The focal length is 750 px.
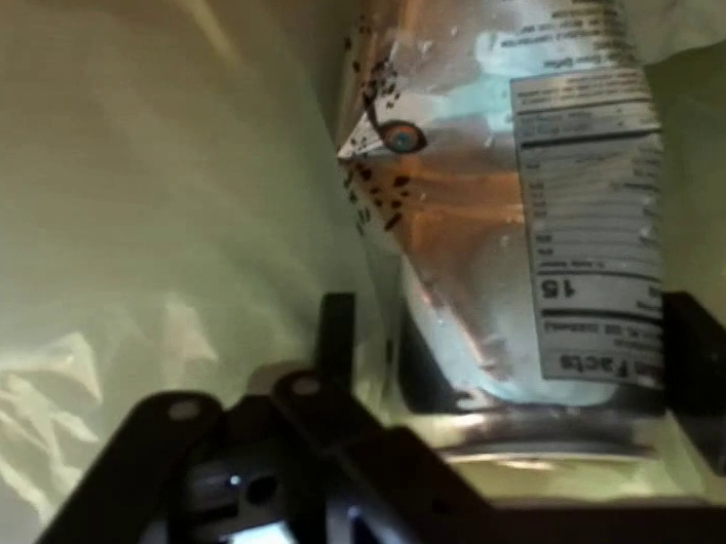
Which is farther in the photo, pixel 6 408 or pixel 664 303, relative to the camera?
pixel 664 303

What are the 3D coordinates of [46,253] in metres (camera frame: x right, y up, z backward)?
(-0.058, 0.004, -0.139)

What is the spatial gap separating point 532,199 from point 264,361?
6.2 centimetres

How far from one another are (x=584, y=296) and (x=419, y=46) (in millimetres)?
60

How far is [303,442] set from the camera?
108 millimetres

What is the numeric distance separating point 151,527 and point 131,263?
64 millimetres

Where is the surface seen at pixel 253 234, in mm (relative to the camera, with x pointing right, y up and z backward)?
(-23, 8, -156)

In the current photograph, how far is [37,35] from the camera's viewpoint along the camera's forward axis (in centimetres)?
15.2

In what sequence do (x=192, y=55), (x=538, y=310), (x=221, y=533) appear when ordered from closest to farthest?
(x=221, y=533) → (x=538, y=310) → (x=192, y=55)

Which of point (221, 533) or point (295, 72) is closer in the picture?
point (221, 533)

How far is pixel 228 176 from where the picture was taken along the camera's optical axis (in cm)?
15.9

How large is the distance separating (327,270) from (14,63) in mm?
75

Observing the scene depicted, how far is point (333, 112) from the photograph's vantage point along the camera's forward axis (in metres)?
0.18

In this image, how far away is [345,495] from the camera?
0.316 ft

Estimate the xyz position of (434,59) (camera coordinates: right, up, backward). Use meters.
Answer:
(0.015, 0.044, -0.152)

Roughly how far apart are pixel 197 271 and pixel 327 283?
0.093 ft

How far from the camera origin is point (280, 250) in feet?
0.52

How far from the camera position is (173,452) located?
0.343 ft

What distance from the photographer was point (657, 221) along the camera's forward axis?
14.6 centimetres

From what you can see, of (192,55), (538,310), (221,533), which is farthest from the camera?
(192,55)

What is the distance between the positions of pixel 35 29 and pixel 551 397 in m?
0.12

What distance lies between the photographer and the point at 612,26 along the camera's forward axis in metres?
0.15

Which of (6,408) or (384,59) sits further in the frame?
(384,59)
